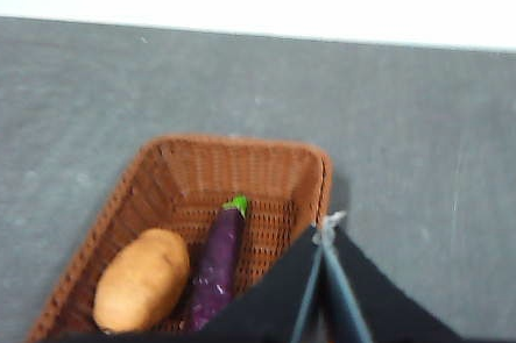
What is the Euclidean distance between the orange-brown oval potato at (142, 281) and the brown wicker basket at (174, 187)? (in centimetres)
15.8
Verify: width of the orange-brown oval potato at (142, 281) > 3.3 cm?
yes
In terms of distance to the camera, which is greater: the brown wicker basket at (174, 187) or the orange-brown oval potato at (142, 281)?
brown wicker basket
